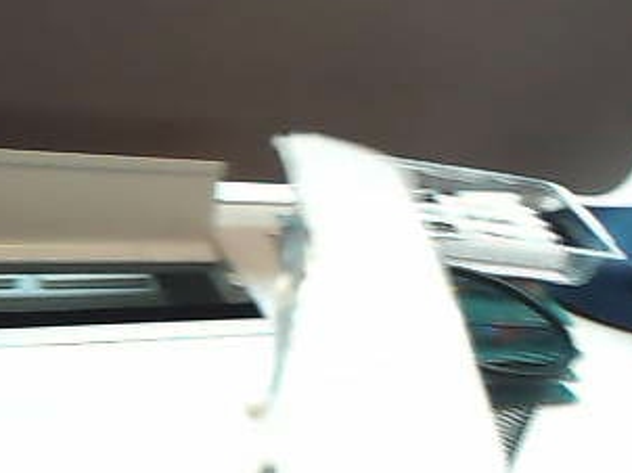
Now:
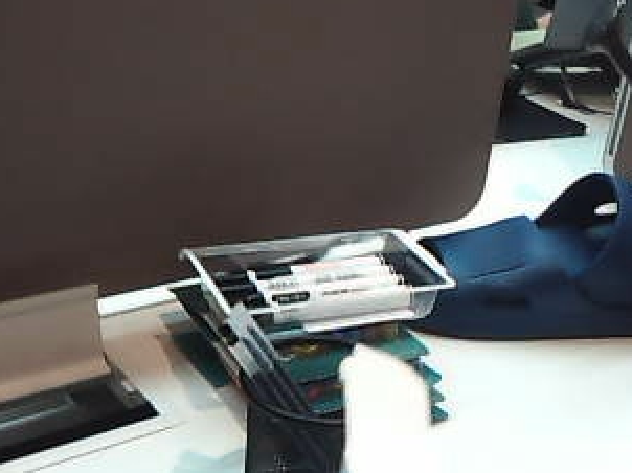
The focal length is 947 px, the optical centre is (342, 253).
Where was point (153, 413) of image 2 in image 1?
[258, 315]
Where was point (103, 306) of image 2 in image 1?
[221, 190]
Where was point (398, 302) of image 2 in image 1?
[548, 262]
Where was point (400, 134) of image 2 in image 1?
[572, 86]
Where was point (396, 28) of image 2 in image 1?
out of view
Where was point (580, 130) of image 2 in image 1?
out of view
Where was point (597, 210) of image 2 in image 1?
out of view
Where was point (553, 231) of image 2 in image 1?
out of view
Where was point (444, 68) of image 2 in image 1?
out of view
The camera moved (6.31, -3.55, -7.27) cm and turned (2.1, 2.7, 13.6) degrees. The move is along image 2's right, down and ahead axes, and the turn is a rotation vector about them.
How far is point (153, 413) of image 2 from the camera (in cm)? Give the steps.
Match in image 1: (258, 315)
Lens distortion: small
With the camera's turn undone = (258, 315) rotated by (-2.1, -2.7, -13.6) degrees = (234, 374)
Shift in x = 234 - 153 = 81 px
Pixels from centre = 234 - 342 = -108 px
Depth = (focal length × move right - pixels from centre × move ahead) / shift = (947 × 6.31 - (-108) × (-7.27)) / 81 = (5975.57 - 785.16) / 81 = 5190.41 / 81 = 64.1 cm
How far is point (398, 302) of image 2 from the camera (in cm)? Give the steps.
Match in image 1: (548, 262)
Lens distortion: small
With the camera's turn undone = (548, 262) rotated by (-2.1, -2.7, -13.6) degrees = (503, 253)
Shift in x = 503 - 398 = 105 px
Pixels from centre = 503 - 342 = 161 px
Depth = (focal length × move right - pixels from centre × move ahead) / shift = (947 × 6.31 - 161 × (-7.27)) / 105 = (5975.57 - (-1170.47)) / 105 = 7146.04 / 105 = 68.1 cm
